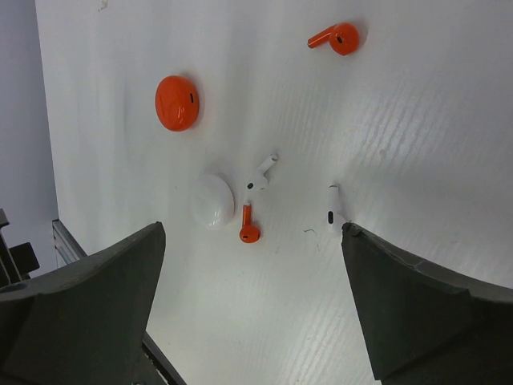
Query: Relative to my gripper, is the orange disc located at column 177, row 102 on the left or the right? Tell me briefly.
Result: Left, I think.
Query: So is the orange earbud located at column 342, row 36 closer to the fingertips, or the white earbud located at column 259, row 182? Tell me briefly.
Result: The white earbud is closer.
